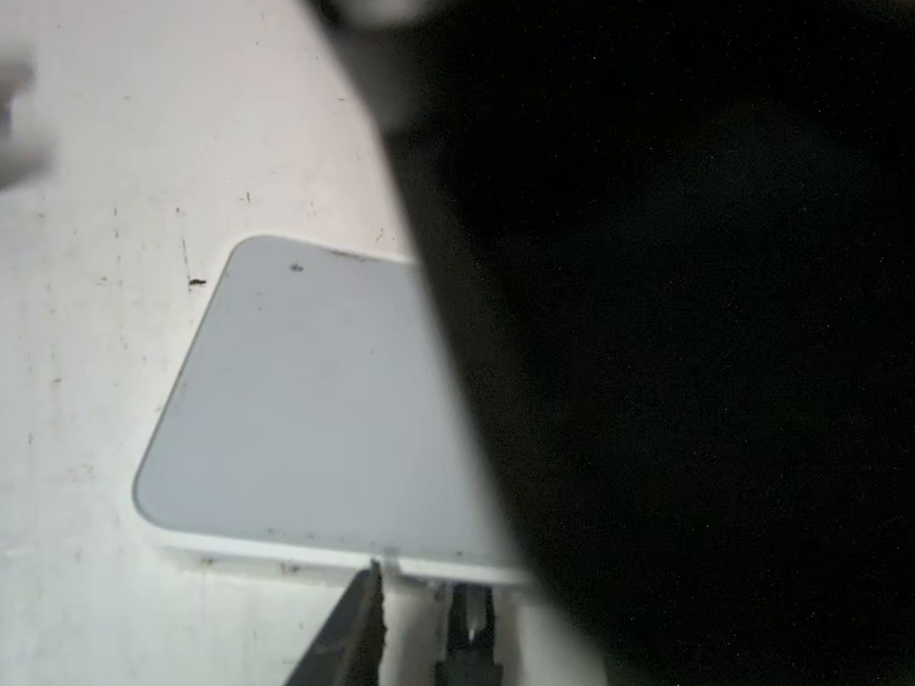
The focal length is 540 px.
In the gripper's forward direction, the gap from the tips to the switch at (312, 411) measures 34 mm.
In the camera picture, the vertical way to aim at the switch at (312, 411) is up.
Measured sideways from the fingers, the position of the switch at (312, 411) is 39 mm to the left.
